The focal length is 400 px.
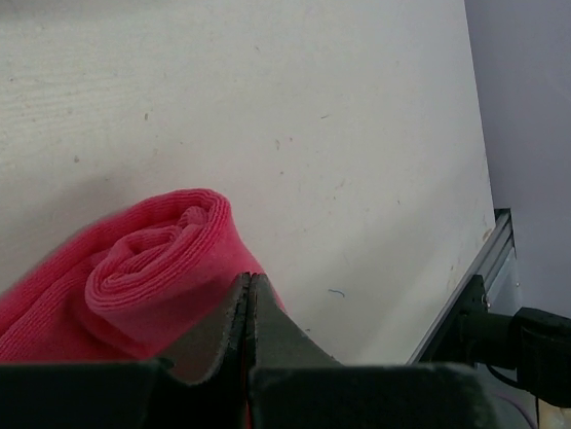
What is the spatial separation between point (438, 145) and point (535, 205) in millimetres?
304

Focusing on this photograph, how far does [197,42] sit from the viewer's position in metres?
0.233

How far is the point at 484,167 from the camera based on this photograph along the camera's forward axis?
0.634m

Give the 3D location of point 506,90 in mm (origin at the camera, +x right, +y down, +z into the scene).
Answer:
(349, -196, 634)

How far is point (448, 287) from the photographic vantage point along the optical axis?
0.519 metres

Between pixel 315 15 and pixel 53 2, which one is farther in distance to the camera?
pixel 315 15

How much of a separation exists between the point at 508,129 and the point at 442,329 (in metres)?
0.370

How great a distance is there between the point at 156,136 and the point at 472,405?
208 millimetres

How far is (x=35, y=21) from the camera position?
0.557 ft

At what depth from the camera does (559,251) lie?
68.7 cm

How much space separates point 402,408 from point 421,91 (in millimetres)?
482

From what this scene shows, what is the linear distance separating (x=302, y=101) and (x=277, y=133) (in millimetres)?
39

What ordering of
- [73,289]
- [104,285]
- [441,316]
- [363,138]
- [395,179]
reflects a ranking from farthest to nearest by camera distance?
[441,316] > [395,179] > [363,138] > [73,289] > [104,285]

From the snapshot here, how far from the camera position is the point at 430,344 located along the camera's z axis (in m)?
0.462

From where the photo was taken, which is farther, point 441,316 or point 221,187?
point 441,316

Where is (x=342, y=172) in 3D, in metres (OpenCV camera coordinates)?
(0.048, -0.036, 0.342)

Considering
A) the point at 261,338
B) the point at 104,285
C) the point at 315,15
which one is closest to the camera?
the point at 261,338

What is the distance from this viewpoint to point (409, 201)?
43.7 centimetres

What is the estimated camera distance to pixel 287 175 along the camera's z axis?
0.291 meters

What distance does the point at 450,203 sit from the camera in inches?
20.65

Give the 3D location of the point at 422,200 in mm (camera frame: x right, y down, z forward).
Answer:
(157, -16, 462)

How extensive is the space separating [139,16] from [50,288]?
0.143 metres

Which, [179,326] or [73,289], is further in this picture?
[73,289]
